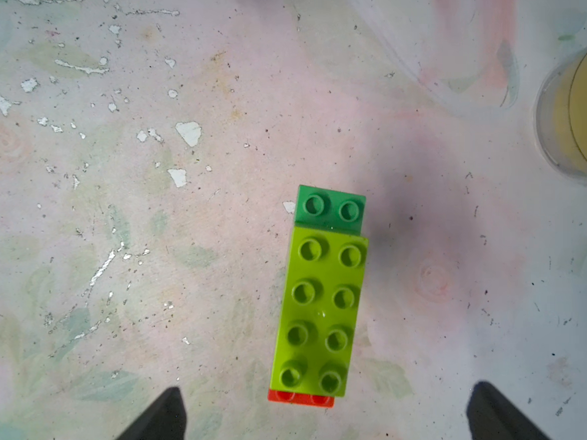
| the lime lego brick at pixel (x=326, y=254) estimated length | 7.1 cm. |
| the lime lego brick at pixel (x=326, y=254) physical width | 3.4 cm. |
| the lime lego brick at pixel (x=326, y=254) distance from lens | 15.3 cm. |
